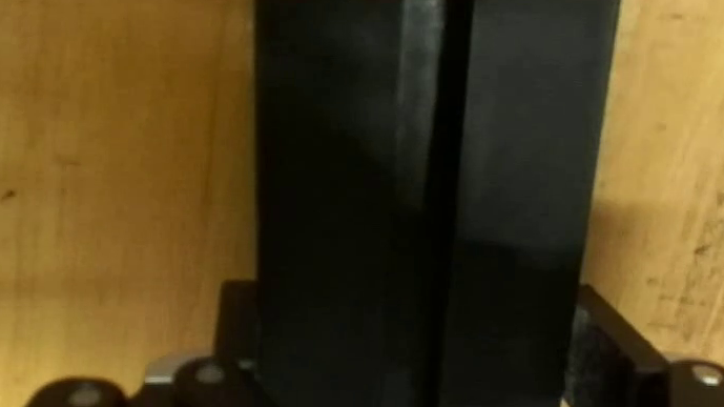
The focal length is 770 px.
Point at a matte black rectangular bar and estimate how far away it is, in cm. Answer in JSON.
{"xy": [544, 25], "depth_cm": 12.8}
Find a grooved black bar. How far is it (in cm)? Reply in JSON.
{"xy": [349, 38], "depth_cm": 12.6}
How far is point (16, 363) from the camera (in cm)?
18.5
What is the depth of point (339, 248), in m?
0.138
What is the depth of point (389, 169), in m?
0.133
